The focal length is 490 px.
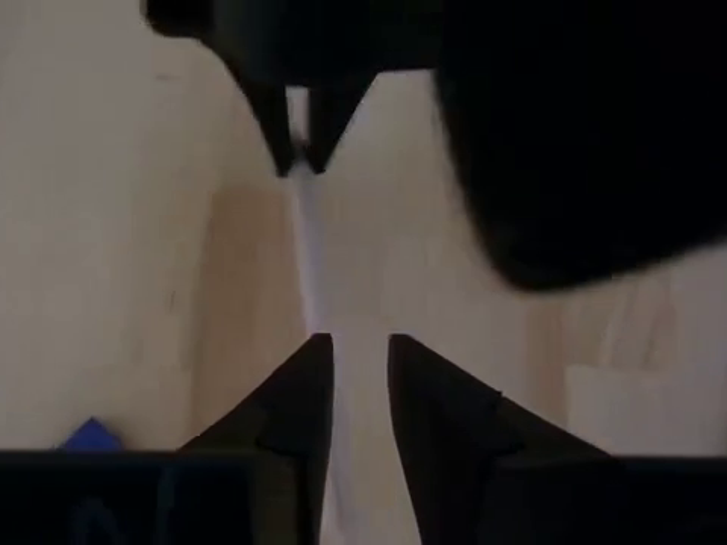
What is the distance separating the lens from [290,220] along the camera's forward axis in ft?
0.633

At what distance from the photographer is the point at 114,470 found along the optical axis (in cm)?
3.3

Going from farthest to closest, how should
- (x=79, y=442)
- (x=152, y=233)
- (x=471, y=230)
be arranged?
(x=471, y=230), (x=152, y=233), (x=79, y=442)

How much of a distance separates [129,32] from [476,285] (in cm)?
18.1

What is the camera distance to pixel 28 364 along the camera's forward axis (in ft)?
0.540

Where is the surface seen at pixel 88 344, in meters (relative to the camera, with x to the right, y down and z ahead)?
(-0.100, 0.026, 0.169)

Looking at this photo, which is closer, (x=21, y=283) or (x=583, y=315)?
(x=21, y=283)

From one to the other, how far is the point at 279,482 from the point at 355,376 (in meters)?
0.141

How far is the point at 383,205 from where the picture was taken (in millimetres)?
201

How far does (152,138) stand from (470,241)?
0.135 metres

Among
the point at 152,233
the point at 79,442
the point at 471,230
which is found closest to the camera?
the point at 79,442

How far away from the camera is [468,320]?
0.635ft

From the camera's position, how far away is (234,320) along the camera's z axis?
180 millimetres

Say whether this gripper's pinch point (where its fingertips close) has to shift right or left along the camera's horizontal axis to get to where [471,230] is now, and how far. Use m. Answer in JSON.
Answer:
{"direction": "right", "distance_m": 0.042}

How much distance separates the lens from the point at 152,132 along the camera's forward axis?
194mm

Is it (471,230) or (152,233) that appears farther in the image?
(471,230)

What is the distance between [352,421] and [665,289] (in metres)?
0.140

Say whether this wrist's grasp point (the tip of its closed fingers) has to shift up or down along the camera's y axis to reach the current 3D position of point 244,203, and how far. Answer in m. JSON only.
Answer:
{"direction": "up", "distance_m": 0.047}

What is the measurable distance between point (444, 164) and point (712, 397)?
0.139 meters

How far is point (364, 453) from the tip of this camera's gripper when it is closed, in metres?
0.079

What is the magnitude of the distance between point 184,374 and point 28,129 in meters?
0.119

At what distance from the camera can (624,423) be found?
0.193 meters

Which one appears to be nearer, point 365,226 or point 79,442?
point 79,442

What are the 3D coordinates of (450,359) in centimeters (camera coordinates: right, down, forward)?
(3.3, 3.3, 18.9)

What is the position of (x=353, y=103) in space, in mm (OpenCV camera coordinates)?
(-3, -52, 151)

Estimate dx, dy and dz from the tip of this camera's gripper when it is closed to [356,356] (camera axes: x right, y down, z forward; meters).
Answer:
(-0.004, 0.011, 0.073)

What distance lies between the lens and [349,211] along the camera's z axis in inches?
7.78
